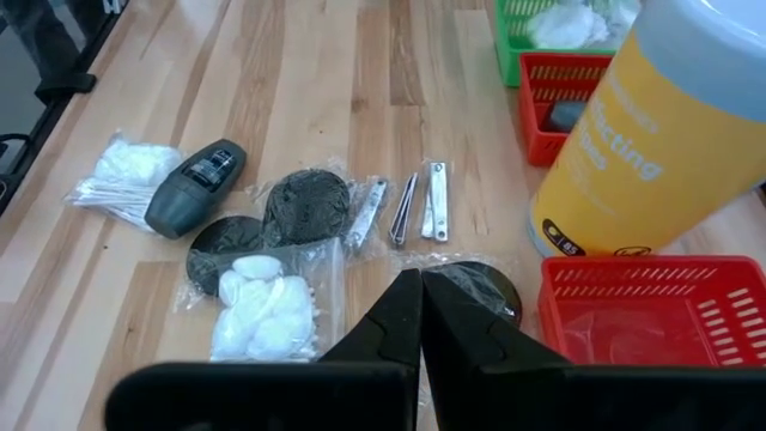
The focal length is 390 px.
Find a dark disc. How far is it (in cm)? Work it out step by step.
Position in the image: (230, 238)
Edge pixels: (192, 280), (251, 218)
Span in pixels = √((251 − 192)² + (280 − 218)²) = 86 px
True span ≈ 7.1 cm
Depth = focal length × true span / span in pixels = 390 × 7.1 / 86 = 32.2 cm
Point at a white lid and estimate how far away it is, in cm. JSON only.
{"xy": [700, 36], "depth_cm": 16.3}
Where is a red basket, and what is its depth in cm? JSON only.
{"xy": [663, 310], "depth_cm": 30.8}
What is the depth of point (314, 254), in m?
0.30
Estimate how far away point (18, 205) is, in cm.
36.0
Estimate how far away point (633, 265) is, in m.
0.28
